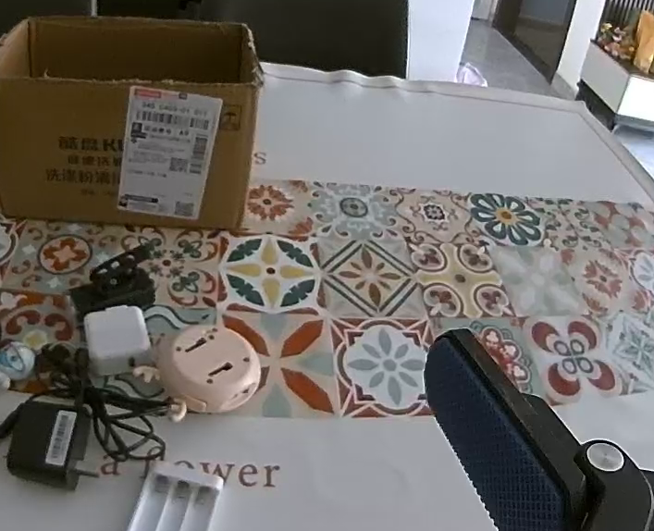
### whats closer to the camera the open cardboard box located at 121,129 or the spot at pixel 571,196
open cardboard box located at 121,129

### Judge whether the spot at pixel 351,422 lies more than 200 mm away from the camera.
Yes

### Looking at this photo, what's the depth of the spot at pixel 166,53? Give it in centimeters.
53.2

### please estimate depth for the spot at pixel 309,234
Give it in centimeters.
55.2

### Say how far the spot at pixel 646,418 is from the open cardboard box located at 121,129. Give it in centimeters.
52.8

